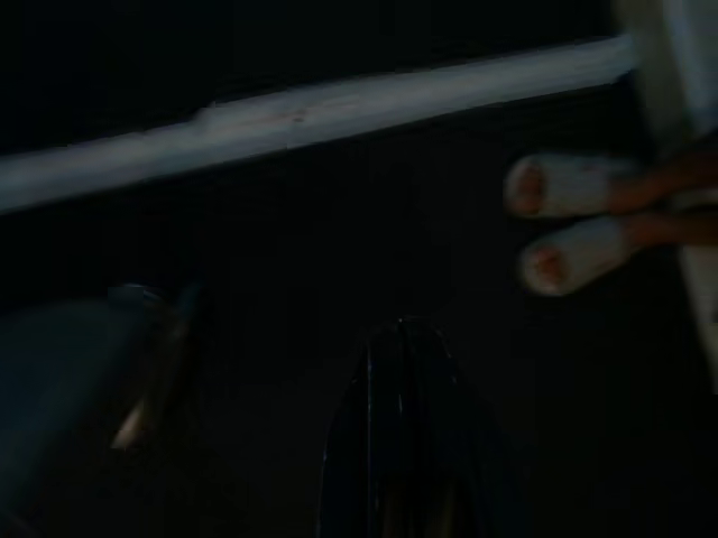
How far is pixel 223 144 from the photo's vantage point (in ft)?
2.046

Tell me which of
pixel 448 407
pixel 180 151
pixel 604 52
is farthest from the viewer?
pixel 604 52

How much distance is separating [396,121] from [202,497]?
0.600 meters

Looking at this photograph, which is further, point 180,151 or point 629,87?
point 629,87

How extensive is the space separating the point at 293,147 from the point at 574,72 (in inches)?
20.36

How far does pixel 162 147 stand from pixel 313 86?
0.741 ft

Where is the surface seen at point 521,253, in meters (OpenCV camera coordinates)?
(0.257, -0.022, 0.738)

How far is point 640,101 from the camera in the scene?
2.675ft

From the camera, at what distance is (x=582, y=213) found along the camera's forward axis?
0.737m

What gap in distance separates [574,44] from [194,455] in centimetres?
90.1

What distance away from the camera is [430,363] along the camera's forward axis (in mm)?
84

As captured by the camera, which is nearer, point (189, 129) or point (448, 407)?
point (448, 407)

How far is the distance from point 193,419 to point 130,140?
0.381 metres

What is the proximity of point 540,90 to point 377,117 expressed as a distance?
11.92 inches

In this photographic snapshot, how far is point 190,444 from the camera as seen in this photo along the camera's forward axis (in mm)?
609

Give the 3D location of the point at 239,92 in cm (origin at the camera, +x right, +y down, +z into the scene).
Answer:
(-17.1, -24.3, 62.7)

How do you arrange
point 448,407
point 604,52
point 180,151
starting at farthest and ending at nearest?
1. point 604,52
2. point 180,151
3. point 448,407

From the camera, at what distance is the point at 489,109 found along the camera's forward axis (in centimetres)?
74.5

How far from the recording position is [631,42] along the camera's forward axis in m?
0.802

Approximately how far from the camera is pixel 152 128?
1.975 ft

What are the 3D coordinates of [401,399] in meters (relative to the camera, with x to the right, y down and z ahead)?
(0.007, 0.023, 0.077)

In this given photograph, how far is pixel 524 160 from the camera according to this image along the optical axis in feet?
2.444
